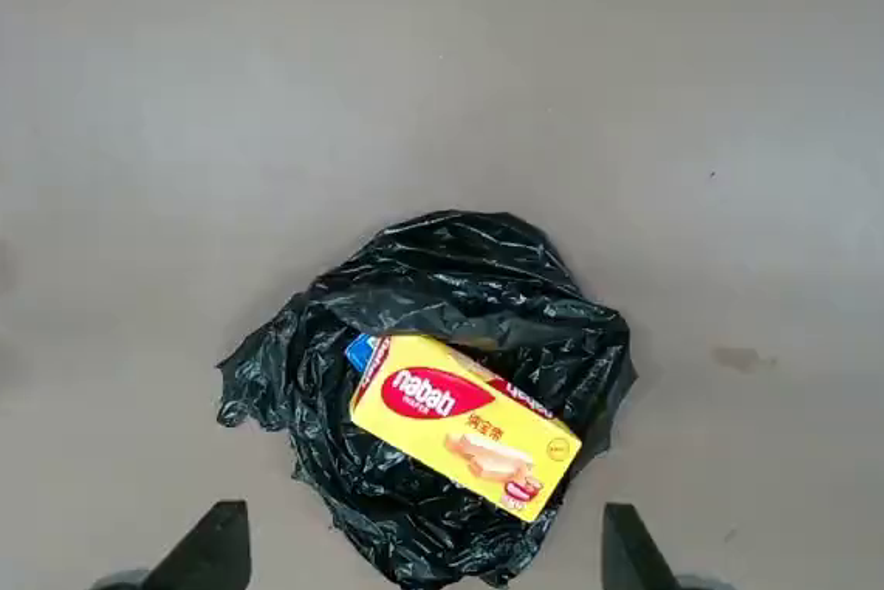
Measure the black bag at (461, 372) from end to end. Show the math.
Actual size ~ 33.4 cm
Opposite edges: (330, 510), (564, 267)
Size in pixels = sqrt((564 - 330)**2 + (510 - 267)**2) = 337 px
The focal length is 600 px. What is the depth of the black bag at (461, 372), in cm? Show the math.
Depth = focal length * actual size / size in pixels = 600 * 33.4 / 337 = 59.5 cm
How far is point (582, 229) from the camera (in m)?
0.60
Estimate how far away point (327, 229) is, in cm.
59.8
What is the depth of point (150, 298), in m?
0.61
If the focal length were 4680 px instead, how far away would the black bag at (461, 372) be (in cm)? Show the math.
Depth = focal length * actual size / size in pixels = 4680 * 33.4 / 337 = 463.8 cm
